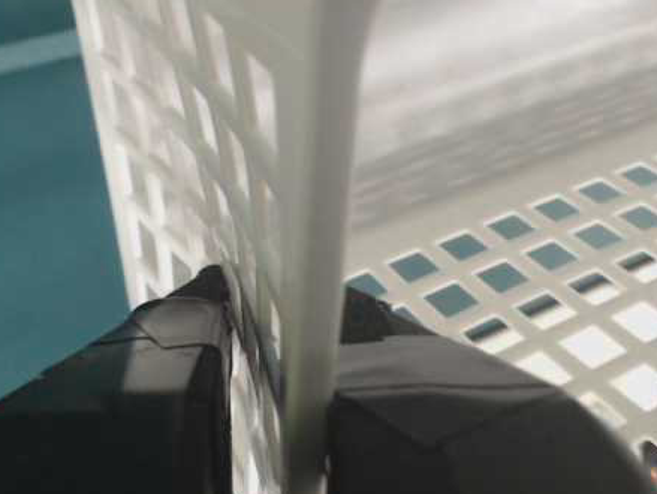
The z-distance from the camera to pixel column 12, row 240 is forty-five centimetres.
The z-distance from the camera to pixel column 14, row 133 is forty-three centimetres.
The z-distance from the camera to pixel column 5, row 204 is forty-four centimetres.
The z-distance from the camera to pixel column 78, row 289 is forty-eight centimetres.
